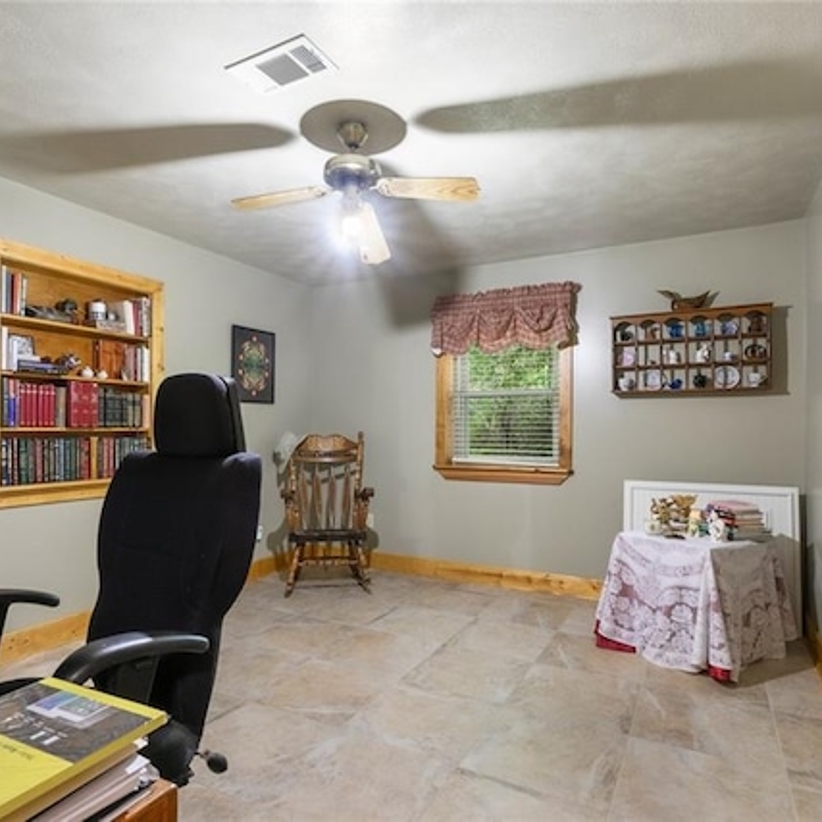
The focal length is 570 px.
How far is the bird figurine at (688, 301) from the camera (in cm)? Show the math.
Edges: (659, 293), (718, 294)
Real size: about 37.5 cm
Size in the image = sqrt((718 - 659)^2 + (294 - 293)^2) = 59 px
Distance = focal length * real size / size in the image = 570 * 37.5 / 59 = 362.3 cm
